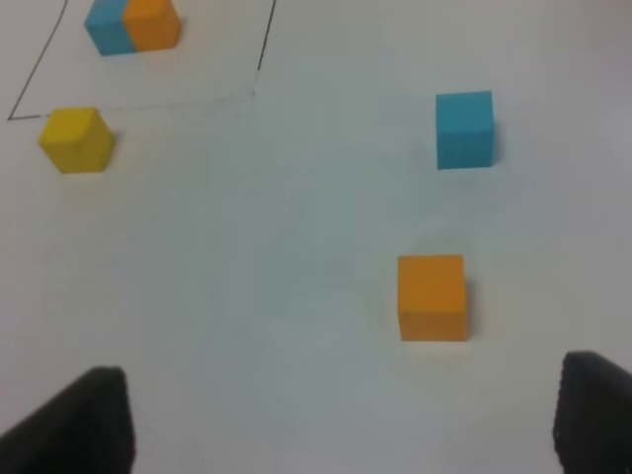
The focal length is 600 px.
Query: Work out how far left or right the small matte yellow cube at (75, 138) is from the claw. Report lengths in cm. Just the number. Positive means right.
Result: -18
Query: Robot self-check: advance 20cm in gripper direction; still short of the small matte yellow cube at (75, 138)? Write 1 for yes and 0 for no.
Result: 1
